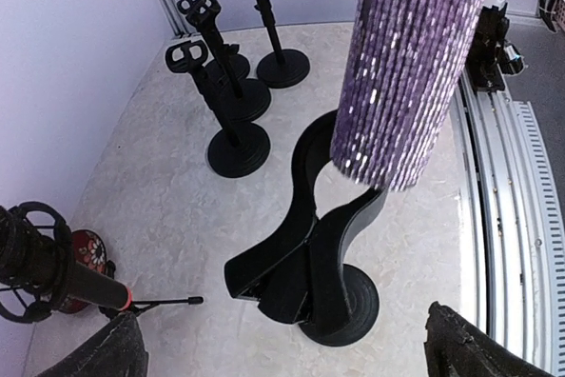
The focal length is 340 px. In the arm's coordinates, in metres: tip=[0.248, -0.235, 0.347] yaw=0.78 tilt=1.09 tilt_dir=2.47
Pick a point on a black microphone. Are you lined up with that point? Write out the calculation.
Black microphone: at (14, 254)
Spot straight below the gripper: (344, 361)
Gap right in the image ≈ -0.188 m
Gap up in the image ≈ 0.039 m
Image right, in the arm's axes = (cos(yaw), sin(yaw)) = (cos(0.78), sin(0.78)) = (0.711, 0.703)
Image up, in the arm's axes = (-sin(yaw), cos(yaw)) = (-0.703, 0.711)
Move = gap right · image right + gap up · image up = -0.188 · (0.711, 0.703) + 0.039 · (-0.703, 0.711) = (-0.161, -0.104) m
Target = tip + move = (0.248, -0.235) + (-0.161, -0.104) = (0.087, -0.339) m
Length of the move = √((-0.161)² + (-0.104)²) = 0.192 m
Lined up (within 0.02 m)? 0.192 ≥ 0.02, so no
